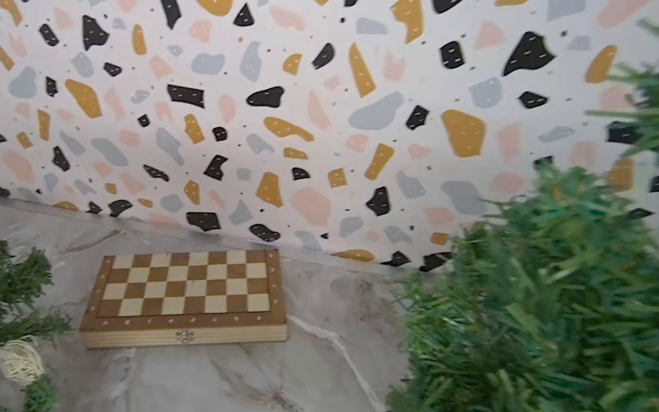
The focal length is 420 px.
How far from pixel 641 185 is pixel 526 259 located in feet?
1.36

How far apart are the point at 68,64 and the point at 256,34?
27.4 centimetres

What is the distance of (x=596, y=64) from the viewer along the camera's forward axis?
0.48 meters

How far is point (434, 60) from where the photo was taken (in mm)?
493

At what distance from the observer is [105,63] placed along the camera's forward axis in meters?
0.52

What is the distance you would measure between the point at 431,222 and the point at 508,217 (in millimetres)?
379

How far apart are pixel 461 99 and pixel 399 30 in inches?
4.00

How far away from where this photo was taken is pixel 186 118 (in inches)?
21.77

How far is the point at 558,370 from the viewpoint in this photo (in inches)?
8.07

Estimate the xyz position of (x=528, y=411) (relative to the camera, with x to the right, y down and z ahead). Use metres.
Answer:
(0.076, 0.077, 0.187)

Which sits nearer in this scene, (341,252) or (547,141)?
(547,141)

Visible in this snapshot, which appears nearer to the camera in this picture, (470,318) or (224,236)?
(470,318)

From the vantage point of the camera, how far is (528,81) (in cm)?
49.8

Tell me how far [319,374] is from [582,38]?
409 millimetres

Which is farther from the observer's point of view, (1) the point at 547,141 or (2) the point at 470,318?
(1) the point at 547,141

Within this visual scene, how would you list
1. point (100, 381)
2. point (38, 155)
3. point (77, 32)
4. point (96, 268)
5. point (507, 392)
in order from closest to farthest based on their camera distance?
point (507, 392) < point (100, 381) < point (77, 32) < point (96, 268) < point (38, 155)

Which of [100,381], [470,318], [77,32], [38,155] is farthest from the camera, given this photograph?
[38,155]

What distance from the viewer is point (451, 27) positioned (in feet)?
1.55

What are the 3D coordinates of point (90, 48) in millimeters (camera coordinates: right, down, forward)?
(-317, -196, 507)

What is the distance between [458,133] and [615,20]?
158 millimetres

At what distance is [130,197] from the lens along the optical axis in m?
0.64

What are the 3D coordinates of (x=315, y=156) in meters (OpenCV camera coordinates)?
(-0.024, -0.061, 0.566)

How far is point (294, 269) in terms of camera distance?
58.8 centimetres
